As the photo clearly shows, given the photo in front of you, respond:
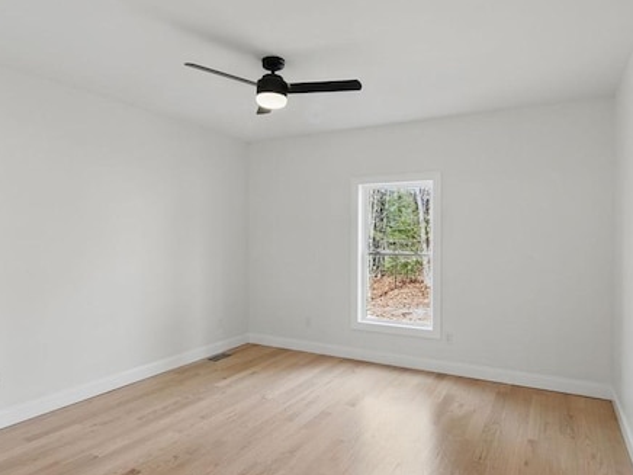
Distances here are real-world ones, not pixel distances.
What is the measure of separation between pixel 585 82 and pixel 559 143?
669mm

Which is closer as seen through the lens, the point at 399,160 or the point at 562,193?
the point at 562,193

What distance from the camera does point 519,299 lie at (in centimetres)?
421

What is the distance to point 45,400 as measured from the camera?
3.53 meters

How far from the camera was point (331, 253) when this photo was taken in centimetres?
523

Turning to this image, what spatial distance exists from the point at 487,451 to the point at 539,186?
247 centimetres

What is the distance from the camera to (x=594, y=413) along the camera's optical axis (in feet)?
11.6

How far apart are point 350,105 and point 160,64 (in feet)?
5.77

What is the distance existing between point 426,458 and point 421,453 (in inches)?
2.4

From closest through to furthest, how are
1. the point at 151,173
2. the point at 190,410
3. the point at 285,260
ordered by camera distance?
the point at 190,410 < the point at 151,173 < the point at 285,260

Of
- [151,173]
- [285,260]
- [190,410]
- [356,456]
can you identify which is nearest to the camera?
[356,456]

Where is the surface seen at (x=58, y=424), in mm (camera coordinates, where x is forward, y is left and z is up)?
(3313, 1966, -1428)

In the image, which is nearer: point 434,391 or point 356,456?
point 356,456

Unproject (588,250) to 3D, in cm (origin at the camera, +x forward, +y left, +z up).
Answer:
(391, -248, -12)

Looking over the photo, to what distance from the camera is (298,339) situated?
5.43m

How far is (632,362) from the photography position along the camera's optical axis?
9.43ft

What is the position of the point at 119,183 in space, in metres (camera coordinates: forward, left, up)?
(4.12, 1.88, 0.51)

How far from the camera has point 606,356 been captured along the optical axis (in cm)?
384

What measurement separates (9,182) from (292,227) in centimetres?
300

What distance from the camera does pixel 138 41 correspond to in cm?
281

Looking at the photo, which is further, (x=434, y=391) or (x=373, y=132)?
(x=373, y=132)

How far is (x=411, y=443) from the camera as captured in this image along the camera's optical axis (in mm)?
3019

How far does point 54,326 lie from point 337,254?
295 centimetres
